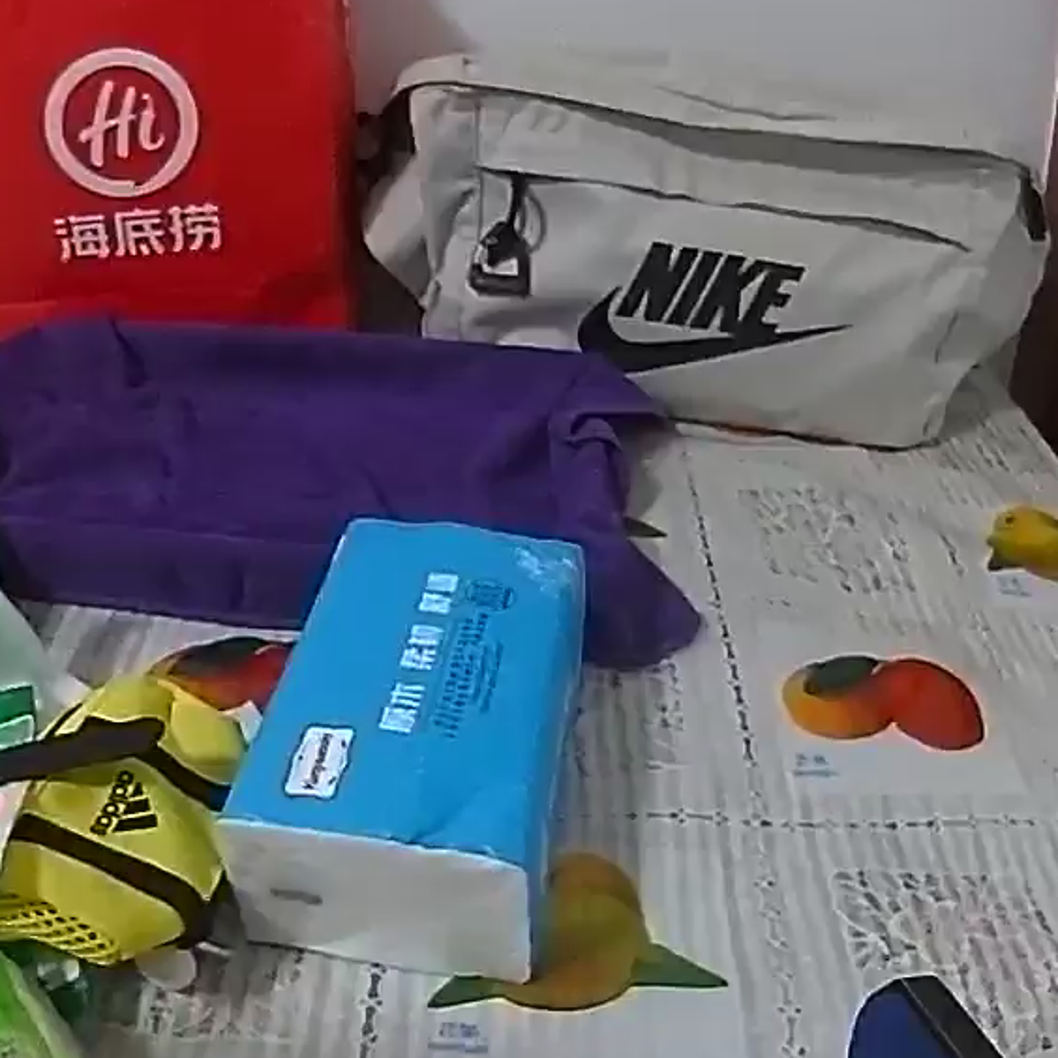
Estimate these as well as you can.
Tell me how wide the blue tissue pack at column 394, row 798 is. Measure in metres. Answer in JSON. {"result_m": 0.089}
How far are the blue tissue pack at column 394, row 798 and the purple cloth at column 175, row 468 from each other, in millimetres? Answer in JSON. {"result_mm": 301}
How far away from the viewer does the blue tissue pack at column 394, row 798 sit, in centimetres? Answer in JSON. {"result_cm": 31.5}
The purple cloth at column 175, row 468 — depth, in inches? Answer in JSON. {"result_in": 22.3}
